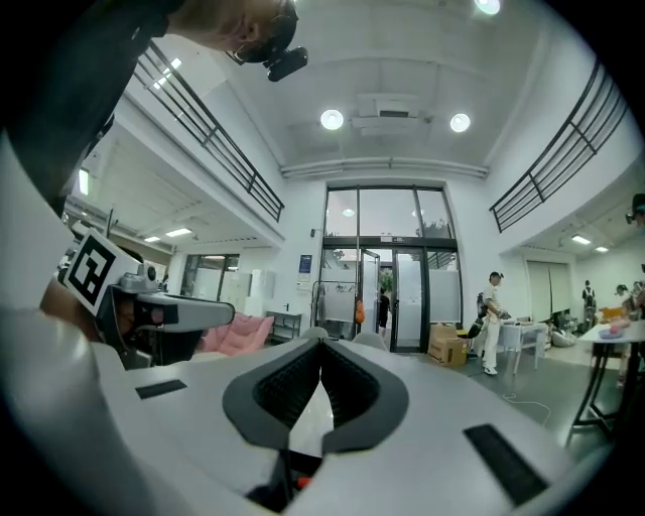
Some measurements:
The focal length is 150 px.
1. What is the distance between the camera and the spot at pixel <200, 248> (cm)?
It's about 447.0 cm away.
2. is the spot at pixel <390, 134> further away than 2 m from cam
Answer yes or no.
yes
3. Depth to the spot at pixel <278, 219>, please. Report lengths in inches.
It's about 159.0 in away.
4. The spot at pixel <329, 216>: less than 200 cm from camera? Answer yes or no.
no
